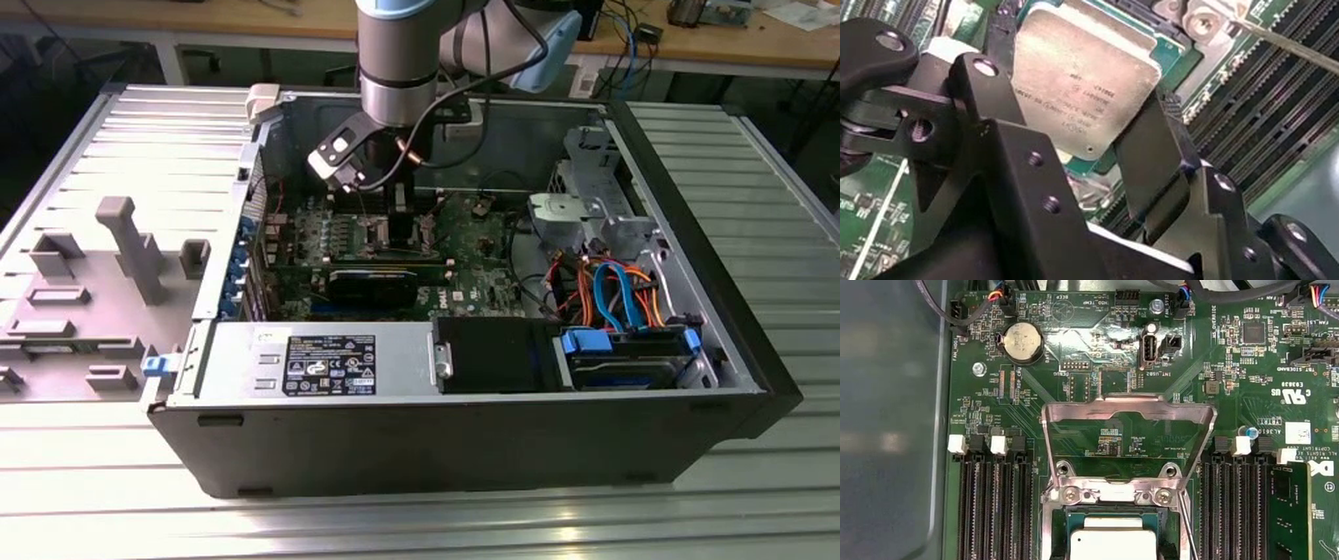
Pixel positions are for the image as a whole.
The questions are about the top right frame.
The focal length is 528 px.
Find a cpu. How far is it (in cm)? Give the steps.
Pixel: (1098, 64)
Endpoints: (1017, 33), (1141, 106)
Apparent span = √((1141 - 1017)² + (106 - 33)²) = 144 px
True span ≈ 4.0 cm
Depth = focal length · true span / apparent span = 528 · 4.0 / 144 = 14.7 cm
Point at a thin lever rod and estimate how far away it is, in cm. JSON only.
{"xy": [1334, 67], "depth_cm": 10.9}
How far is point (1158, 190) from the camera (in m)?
0.126
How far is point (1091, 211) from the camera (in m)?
0.183
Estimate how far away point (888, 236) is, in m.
0.194
